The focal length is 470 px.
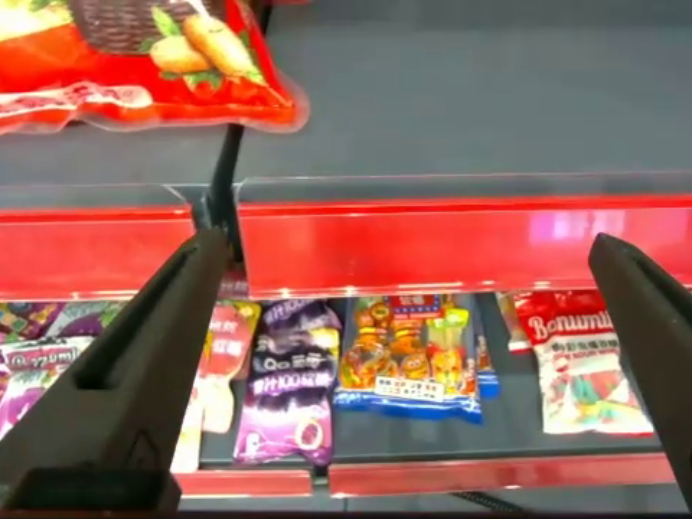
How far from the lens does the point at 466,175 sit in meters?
0.171

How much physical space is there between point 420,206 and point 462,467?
1.236 feet

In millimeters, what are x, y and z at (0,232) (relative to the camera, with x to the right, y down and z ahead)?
(-120, -9, 172)

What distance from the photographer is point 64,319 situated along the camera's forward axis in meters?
0.573

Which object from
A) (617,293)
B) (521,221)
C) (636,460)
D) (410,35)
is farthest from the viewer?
(636,460)

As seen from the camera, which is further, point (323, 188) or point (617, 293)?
point (323, 188)

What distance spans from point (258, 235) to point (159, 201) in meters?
0.035

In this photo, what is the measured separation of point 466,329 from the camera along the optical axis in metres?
0.510

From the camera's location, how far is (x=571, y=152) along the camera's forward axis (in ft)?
0.586

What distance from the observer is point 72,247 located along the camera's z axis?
17.5 centimetres

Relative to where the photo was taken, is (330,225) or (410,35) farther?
(410,35)

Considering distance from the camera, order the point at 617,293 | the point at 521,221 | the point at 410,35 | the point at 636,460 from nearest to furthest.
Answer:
the point at 617,293 < the point at 521,221 < the point at 410,35 < the point at 636,460

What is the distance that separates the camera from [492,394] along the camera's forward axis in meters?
0.490

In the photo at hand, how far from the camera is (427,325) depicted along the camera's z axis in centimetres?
51.2

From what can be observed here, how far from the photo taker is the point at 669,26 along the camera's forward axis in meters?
0.242

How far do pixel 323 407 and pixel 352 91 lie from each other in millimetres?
355

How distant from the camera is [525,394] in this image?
0.491 metres

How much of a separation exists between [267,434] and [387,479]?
0.127 metres

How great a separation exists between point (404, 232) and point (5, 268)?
146mm

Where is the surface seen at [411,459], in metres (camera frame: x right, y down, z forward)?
(0.065, 0.196, 0.459)

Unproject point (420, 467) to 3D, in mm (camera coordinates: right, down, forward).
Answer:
(73, 204, 459)

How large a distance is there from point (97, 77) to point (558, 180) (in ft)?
0.606

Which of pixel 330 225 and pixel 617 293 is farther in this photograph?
pixel 330 225
